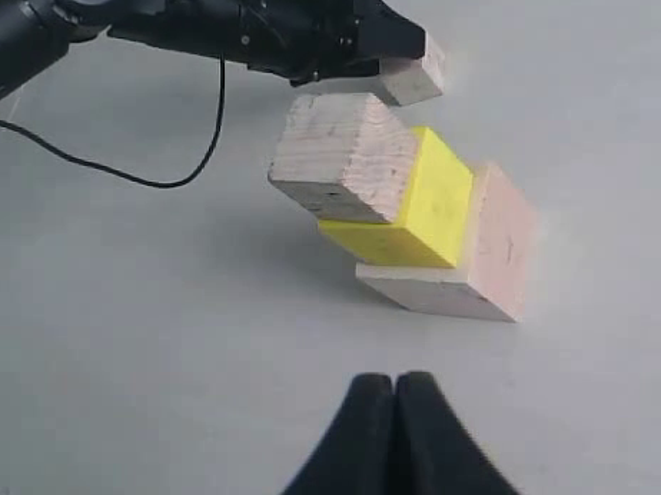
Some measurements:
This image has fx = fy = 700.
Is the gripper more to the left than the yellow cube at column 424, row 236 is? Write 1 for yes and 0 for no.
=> 1
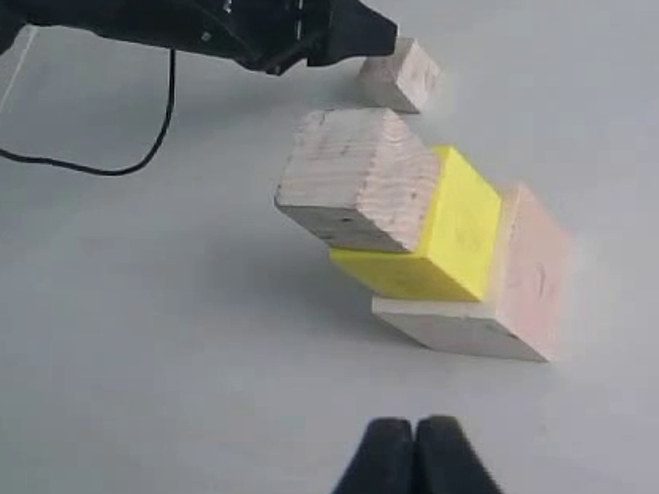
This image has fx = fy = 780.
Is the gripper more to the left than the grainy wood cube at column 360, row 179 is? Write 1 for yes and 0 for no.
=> 0
